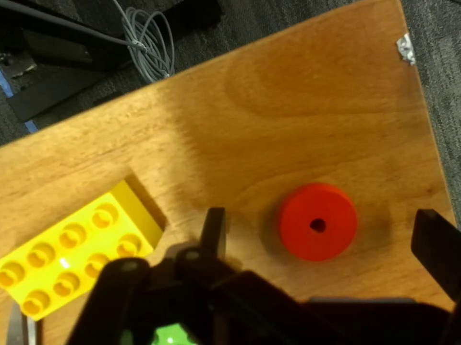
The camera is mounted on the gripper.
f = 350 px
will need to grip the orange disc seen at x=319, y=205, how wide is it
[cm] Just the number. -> 4
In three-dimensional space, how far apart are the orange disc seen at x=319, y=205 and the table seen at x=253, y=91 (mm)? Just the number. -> 58
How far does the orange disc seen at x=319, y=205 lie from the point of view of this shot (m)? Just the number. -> 0.16
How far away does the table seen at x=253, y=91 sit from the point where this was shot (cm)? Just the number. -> 15
